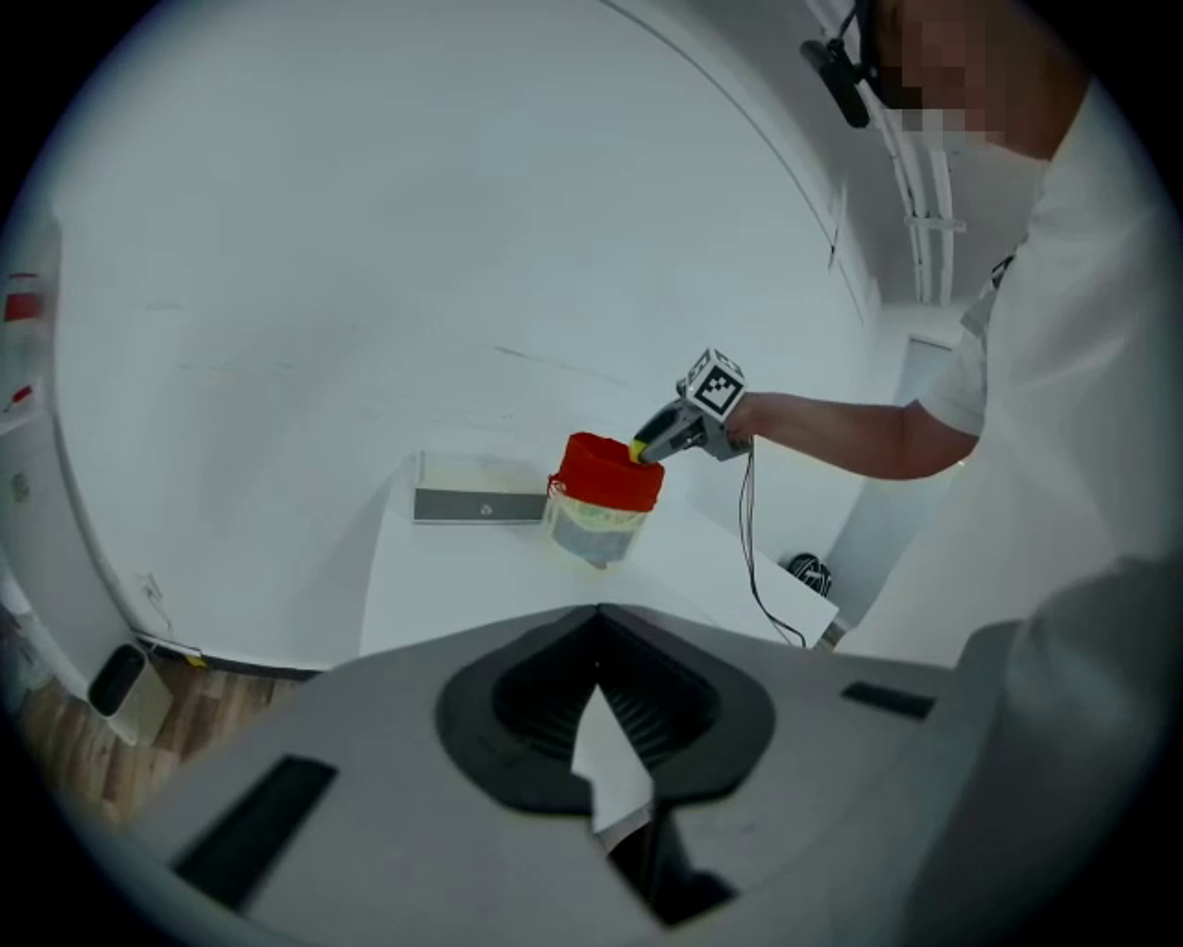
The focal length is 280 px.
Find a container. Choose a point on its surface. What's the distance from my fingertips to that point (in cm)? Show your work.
Where the fingertips would meet: at (614, 601), depth ≈ 11.0 cm
Container: at (601, 498), depth ≈ 41.9 cm
Forward = object depth − fingertip depth = 41.9 − 11.0 = 30.9 cm
Right of the fingertips ≈ 0.2 cm
Down from the fingertips ≈ -1.5 cm
Distance = √(forward² + right² + down²) = √(30.9² + 0.2² + (-1.5)²) = 30.9 cm
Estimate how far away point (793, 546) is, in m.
1.774
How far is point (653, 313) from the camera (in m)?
0.626
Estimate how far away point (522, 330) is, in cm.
50.6
